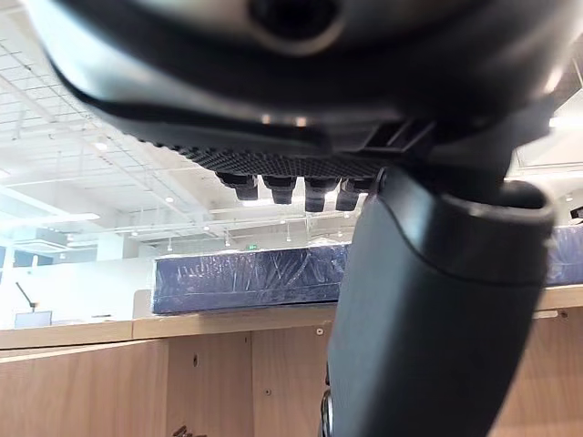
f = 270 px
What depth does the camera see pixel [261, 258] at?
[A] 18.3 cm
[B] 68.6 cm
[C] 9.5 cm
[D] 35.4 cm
A
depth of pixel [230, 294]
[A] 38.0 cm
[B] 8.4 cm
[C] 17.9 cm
C
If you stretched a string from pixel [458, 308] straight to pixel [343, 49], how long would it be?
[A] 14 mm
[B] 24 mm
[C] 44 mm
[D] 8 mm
C
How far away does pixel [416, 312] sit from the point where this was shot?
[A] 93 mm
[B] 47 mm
B
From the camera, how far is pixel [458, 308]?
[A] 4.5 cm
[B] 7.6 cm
A
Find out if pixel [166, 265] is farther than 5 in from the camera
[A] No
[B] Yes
B
